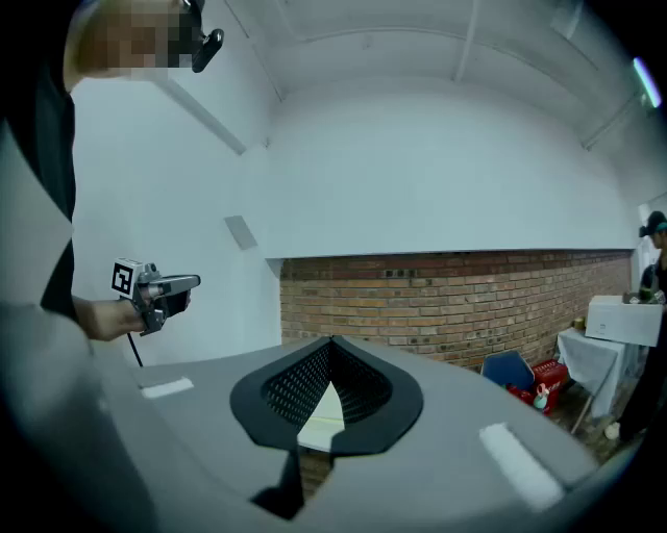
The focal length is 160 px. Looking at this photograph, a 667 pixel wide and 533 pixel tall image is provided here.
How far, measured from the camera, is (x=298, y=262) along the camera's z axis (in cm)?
105.7

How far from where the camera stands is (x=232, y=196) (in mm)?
834

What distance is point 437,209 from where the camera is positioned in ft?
2.365

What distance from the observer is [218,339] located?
0.663m

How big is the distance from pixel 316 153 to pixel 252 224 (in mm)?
629

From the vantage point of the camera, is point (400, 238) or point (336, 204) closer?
point (400, 238)

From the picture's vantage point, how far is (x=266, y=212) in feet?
3.175

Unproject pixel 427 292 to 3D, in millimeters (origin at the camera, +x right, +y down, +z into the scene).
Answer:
(564, 176, 839)

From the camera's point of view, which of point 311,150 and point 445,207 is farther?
point 311,150

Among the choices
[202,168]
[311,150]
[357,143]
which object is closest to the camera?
[202,168]

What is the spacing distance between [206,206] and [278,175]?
51.9cm

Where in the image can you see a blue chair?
[509,370]

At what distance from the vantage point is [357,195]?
830 millimetres

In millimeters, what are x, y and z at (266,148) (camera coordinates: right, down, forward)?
(-526, -910, 1040)

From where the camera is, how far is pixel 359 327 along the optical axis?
0.915m

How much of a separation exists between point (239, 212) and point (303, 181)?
17.46 inches

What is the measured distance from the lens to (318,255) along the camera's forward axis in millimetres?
858

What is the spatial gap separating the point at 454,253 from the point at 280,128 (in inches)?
62.58
